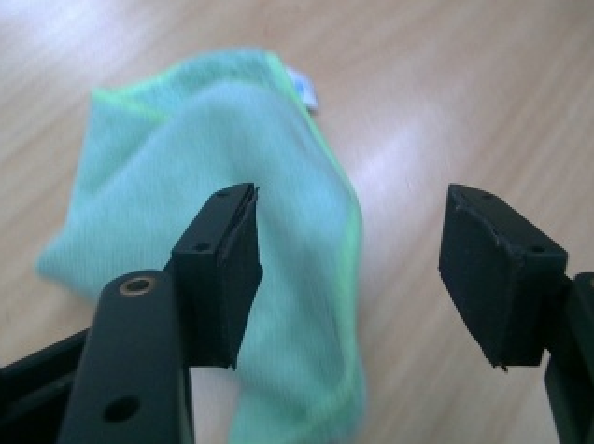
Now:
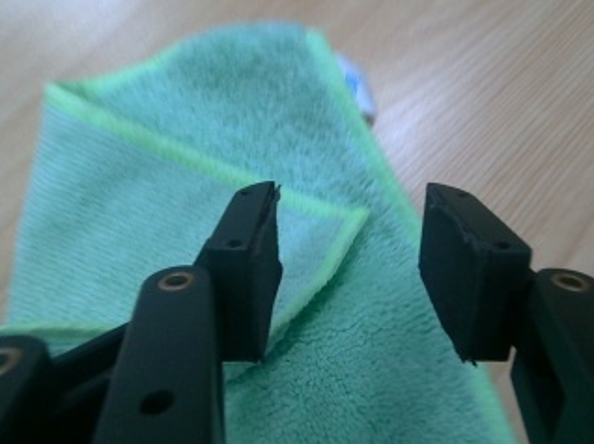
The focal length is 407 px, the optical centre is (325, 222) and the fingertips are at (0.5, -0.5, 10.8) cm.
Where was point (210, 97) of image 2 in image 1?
[202, 102]
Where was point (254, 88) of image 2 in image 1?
[234, 94]
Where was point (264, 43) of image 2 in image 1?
[238, 63]
